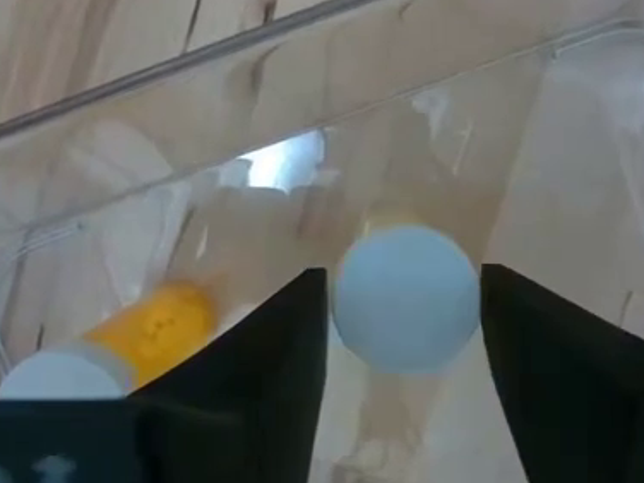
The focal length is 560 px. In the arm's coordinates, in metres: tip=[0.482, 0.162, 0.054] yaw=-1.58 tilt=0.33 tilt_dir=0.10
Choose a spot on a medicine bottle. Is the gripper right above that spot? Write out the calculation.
Medicine bottle: at (406, 300)
Going straight down, the gripper lands at: (400, 290)
Error right in the picture: about 0.001 m
Error up in the picture: about 0.000 m
Picture right, in the arm's axes = (cos(yaw), sin(yaw)) = (cos(-1.58), sin(-1.58)) = (-0.009, -1.000)
Picture up, in the arm's axes = (-sin(yaw), cos(yaw)) = (1.000, -0.009)
Move = error right * picture right + error up * picture up = 0.001 * (-0.009, -1.000) + 0.000 * (1.000, -0.009) = (0.000, -0.001) m
Goal = tip + move = (0.482, 0.162) + (0.000, -0.001) = (0.482, 0.161) m
Distance to move = sqrt(0.000^2 + (-0.001)^2) = 0.001 m
Lined up (within 0.02 m)? 0.001 < 0.02, so yes
